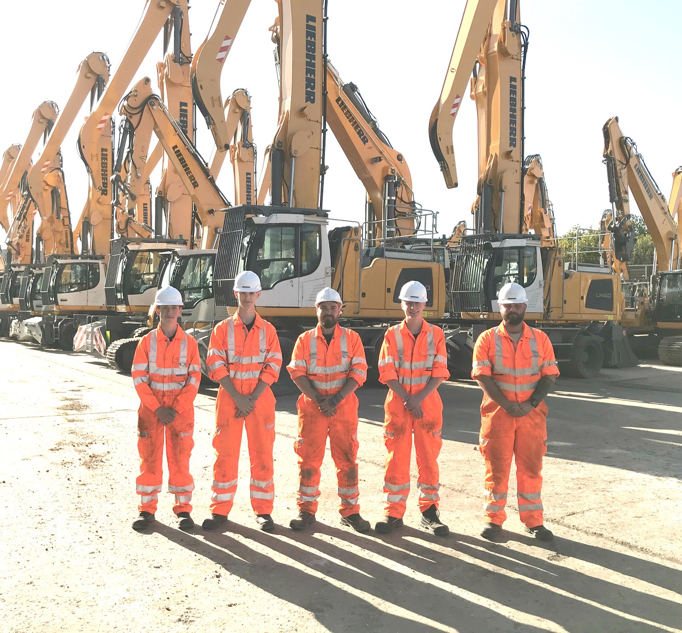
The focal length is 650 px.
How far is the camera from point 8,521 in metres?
4.92

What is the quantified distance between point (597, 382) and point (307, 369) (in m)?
11.0

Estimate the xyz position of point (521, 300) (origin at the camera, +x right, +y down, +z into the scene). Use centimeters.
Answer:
(136, -12, 489)

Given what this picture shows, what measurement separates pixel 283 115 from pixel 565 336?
791 cm

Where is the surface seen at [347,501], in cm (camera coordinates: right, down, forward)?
(5, 142, 498)

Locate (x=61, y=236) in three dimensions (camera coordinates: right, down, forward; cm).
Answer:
(-1184, -341, 2755)

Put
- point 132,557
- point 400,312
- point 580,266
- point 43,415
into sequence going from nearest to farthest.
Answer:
point 132,557
point 43,415
point 400,312
point 580,266

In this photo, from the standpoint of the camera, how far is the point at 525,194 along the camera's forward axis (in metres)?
19.3

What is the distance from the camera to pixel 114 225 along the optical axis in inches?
865

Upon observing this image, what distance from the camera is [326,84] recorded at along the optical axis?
487 inches

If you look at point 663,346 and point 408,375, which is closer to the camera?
point 408,375

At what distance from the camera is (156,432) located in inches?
194

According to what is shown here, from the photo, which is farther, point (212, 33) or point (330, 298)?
point (212, 33)

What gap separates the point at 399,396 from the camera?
4.89 m

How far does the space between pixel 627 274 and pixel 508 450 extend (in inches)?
703

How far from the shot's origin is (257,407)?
15.9 ft

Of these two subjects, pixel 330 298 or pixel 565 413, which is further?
pixel 565 413

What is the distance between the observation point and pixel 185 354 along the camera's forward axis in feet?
16.4

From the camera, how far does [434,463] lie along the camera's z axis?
4949mm

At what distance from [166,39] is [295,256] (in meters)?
13.4

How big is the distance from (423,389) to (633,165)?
16.9 m

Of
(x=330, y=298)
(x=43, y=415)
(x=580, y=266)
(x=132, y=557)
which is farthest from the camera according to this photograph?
(x=580, y=266)

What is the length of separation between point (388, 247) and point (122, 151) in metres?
9.09
